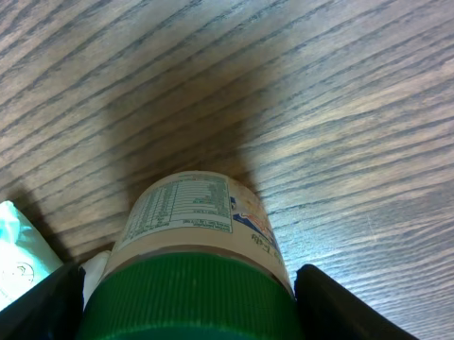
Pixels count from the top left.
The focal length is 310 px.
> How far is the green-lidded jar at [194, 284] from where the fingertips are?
~2.4 cm.
